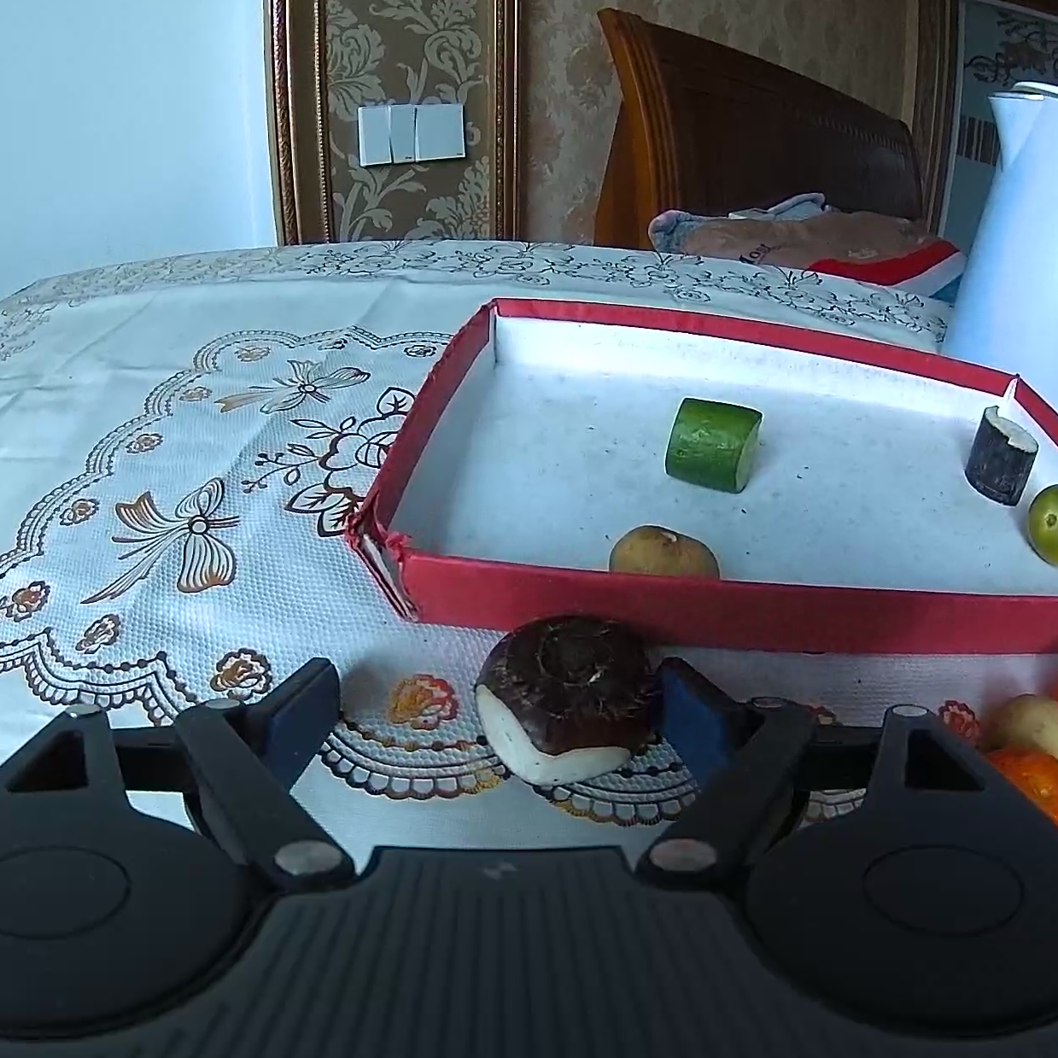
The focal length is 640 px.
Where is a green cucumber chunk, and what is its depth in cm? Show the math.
Position in the image: (710, 451)
Endpoints: (704, 486), (720, 403)
Apparent size = √((720 - 704)² + (486 - 403)²) = 85 px
Actual size ≈ 3.2 cm
Depth = focal length × actual size / apparent size = 640 × 3.2 / 85 = 24.1 cm
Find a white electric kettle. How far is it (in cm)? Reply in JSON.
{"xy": [1027, 324], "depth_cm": 28.8}
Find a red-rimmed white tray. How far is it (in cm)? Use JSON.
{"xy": [525, 458], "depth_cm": 25.4}
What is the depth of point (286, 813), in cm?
6.7
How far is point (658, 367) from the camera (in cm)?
31.3
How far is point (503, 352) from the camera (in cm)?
32.0
